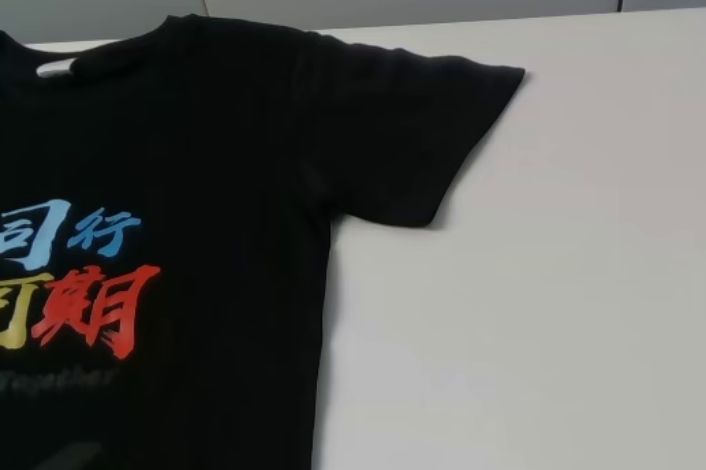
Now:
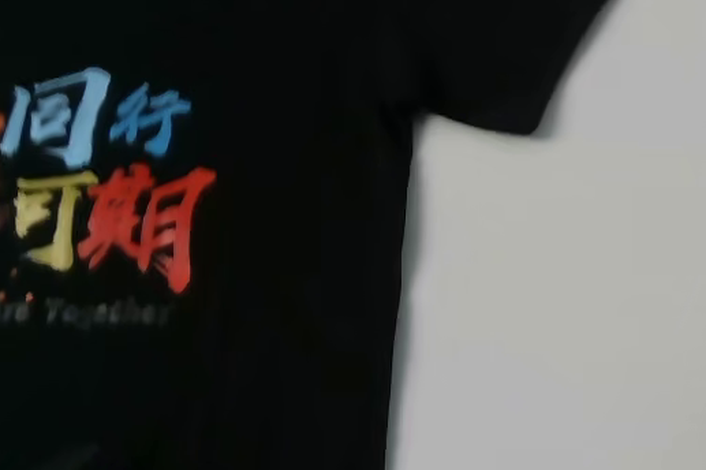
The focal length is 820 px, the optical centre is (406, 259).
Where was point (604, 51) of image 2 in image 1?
[480, 170]
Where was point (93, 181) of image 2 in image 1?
[49, 279]
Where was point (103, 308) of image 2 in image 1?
[51, 376]
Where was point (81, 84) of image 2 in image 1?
[43, 210]
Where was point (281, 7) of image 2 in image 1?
[221, 151]
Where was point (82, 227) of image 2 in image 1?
[37, 313]
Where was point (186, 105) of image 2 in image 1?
[137, 221]
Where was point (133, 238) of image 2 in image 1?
[83, 318]
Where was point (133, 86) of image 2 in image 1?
[90, 210]
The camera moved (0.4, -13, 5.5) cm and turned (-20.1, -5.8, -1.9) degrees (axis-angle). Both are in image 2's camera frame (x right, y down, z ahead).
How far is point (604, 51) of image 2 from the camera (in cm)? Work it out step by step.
Match in image 1: (480, 170)
Lens distortion: small
Corrected for the turn = (480, 170) rotated by (20.1, 5.8, 1.9) degrees = (587, -146)
Shift in y = -146 - 51 = -197 px
Pixels from centre = -146 - 259 = -405 px
Depth = (focal length · move down - pixels from centre · move ahead) / shift = (820 · (-13) - (-405) · 5.5) / (-197) = (-10660 - (-2227.5)) / (-197) = -8432.5 / (-197) = 42.8 cm
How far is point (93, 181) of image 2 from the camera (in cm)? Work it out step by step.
Match in image 1: (49, 279)
Lens distortion: small
Corrected for the turn = (49, 279) rotated by (20.1, 5.8, 1.9) degrees = (132, -25)
Shift in y = -25 - 181 = -206 px
Pixels from centre = -25 - 259 = -284 px
Depth = (focal length · move down - pixels from centre · move ahead) / shift = (820 · (-13) - (-284) · 5.5) / (-206) = (-10660 - (-1562)) / (-206) = -9098 / (-206) = 44.2 cm
